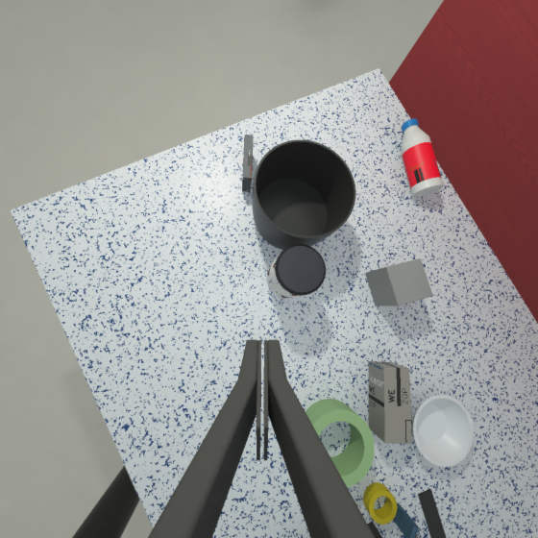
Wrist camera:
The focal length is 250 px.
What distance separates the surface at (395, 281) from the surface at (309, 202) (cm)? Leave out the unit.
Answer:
20.8
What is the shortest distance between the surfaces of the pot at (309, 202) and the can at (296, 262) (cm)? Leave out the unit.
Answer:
0.8
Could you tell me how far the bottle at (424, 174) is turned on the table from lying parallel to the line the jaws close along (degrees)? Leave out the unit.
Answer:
80
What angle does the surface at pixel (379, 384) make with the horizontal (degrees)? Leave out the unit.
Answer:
88
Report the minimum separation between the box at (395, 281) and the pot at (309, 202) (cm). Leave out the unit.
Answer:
10.3
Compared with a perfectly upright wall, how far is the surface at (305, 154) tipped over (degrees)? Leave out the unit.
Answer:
1
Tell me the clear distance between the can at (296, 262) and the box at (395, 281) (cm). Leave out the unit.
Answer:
11.6
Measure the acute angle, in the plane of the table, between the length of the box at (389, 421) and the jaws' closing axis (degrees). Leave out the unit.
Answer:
87
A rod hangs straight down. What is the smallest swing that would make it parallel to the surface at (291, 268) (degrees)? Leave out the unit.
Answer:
90
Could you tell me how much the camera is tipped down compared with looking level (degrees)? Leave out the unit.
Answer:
79
